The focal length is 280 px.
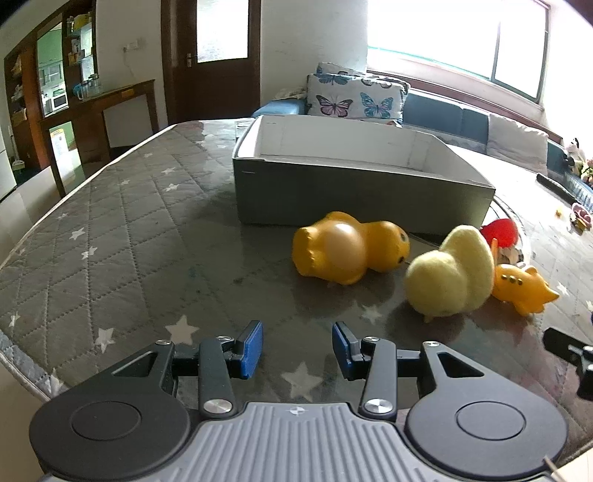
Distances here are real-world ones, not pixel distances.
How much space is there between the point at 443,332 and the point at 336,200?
14.8 centimetres

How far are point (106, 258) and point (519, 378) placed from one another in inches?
14.97

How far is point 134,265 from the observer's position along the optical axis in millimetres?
224

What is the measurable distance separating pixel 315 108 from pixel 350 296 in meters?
1.610

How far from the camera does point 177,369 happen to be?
3.51 inches

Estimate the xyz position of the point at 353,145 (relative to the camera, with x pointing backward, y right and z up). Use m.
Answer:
(-0.393, 0.083, 0.177)

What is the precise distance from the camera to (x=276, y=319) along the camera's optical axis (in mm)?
188

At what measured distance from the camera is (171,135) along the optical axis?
0.539 metres

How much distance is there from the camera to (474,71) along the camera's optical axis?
184.4 cm

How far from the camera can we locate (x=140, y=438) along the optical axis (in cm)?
4.4

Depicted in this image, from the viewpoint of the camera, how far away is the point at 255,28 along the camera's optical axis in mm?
1464

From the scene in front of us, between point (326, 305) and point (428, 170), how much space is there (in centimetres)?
32.0

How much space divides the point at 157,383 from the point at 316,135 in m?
0.393

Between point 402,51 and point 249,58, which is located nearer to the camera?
point 249,58

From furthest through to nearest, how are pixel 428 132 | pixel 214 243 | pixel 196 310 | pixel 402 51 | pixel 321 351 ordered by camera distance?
1. pixel 402 51
2. pixel 428 132
3. pixel 214 243
4. pixel 196 310
5. pixel 321 351

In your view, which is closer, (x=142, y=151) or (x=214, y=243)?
(x=214, y=243)

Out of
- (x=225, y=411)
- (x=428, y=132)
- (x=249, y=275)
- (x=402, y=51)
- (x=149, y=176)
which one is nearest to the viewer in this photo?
(x=225, y=411)

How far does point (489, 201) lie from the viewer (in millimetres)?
247

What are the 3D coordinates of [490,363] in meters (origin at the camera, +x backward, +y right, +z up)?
(-0.158, 0.142, -0.076)

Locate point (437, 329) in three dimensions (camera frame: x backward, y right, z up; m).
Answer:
(-0.183, 0.103, -0.051)

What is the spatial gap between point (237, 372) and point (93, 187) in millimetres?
433

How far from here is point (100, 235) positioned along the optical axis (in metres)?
0.257

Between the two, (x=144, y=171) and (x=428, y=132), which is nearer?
(x=144, y=171)
